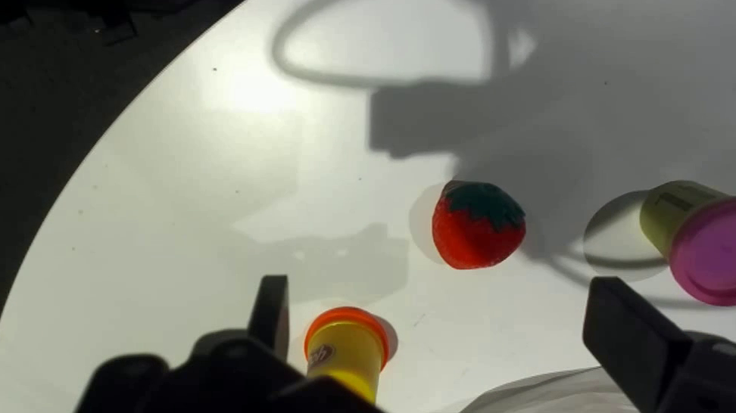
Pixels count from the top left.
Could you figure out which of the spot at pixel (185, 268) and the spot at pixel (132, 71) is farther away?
The spot at pixel (132, 71), it's more distant.
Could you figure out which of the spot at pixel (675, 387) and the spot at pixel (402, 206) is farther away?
The spot at pixel (402, 206), it's more distant.
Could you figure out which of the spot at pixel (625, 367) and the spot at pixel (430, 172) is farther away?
The spot at pixel (430, 172), it's more distant.
